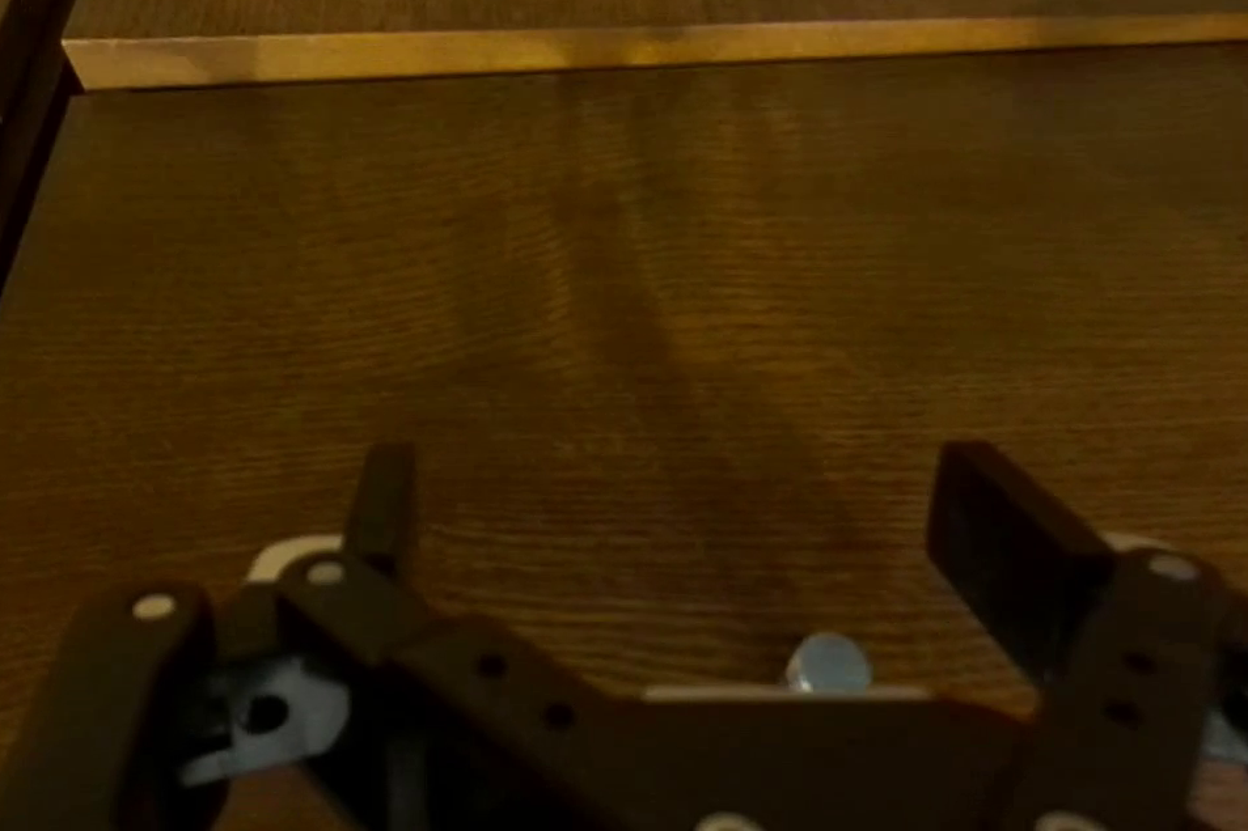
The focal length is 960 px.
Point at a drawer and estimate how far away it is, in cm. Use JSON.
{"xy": [554, 283], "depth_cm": 22.2}
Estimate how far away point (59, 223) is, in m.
0.24
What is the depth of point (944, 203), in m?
0.23
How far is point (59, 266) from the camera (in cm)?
23.2
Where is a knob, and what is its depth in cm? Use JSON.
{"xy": [830, 664], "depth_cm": 16.2}
